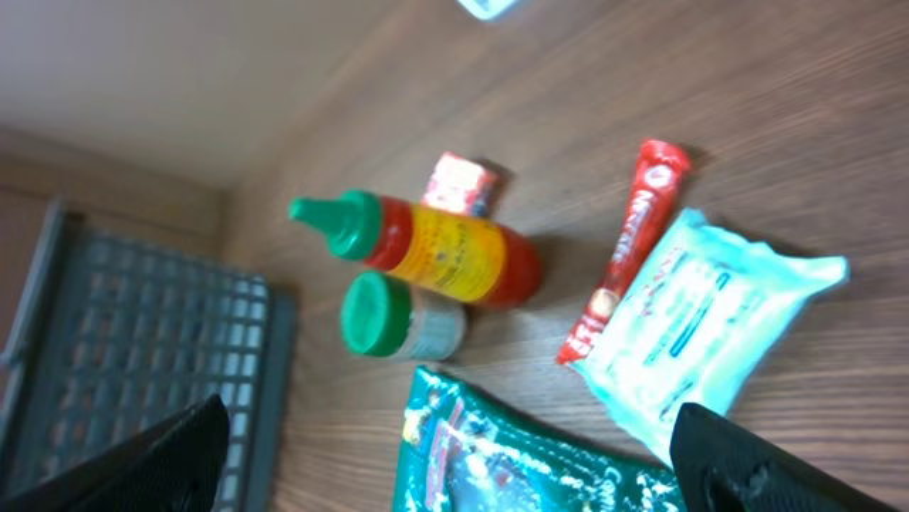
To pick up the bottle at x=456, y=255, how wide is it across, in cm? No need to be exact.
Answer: 5
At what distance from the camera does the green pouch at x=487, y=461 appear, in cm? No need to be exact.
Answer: 32
